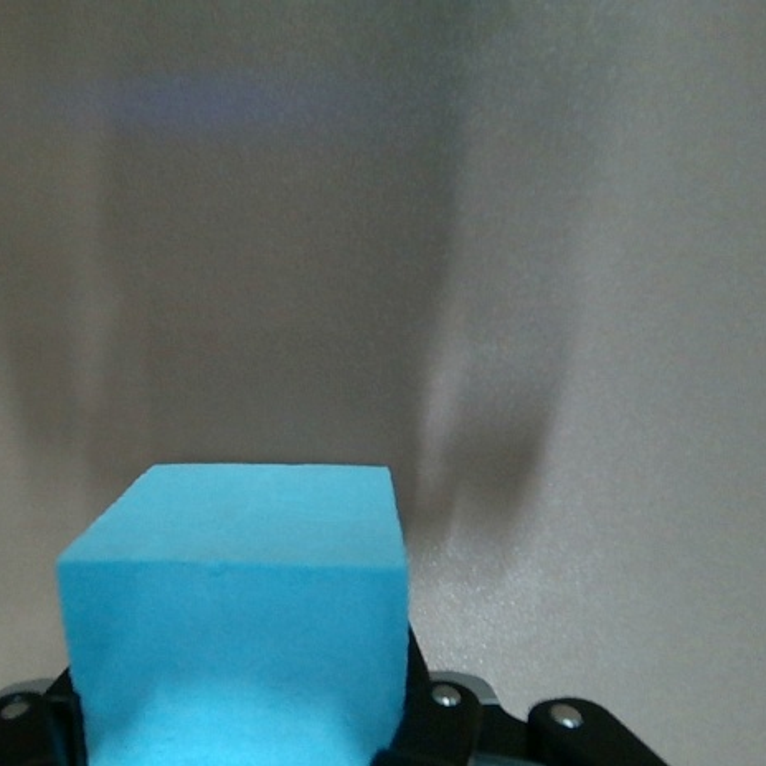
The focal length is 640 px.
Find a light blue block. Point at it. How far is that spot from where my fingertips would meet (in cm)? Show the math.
Where the fingertips would meet: at (259, 631), depth ≈ 16.4 cm
Light blue block: at (236, 593), depth ≈ 10.9 cm
Ahead = object depth - fingertip depth = 10.9 - 16.4 = -5.5 cm
Right of the fingertips ≈ 0.0 cm
Down from the fingertips ≈ -2.7 cm
Distance = √(ahead² + right² + down²) = √((-5.5)² + 0.0² + (-2.7)²) = 6.1 cm
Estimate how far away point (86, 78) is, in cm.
15.5
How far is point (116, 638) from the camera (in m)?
0.113
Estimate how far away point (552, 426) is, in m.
0.155
